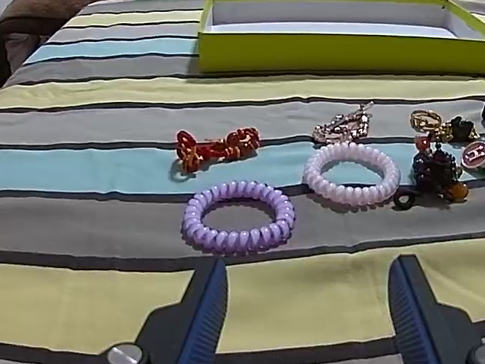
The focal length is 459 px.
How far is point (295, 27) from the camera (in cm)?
47.1
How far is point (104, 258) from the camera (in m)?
0.190
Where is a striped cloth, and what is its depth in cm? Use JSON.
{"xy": [88, 294], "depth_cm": 17.2}
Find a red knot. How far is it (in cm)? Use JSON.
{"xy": [212, 147], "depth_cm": 26.5}
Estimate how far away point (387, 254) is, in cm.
19.4
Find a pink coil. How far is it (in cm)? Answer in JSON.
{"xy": [352, 175], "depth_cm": 25.5}
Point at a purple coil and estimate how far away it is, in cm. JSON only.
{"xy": [238, 217], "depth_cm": 22.2}
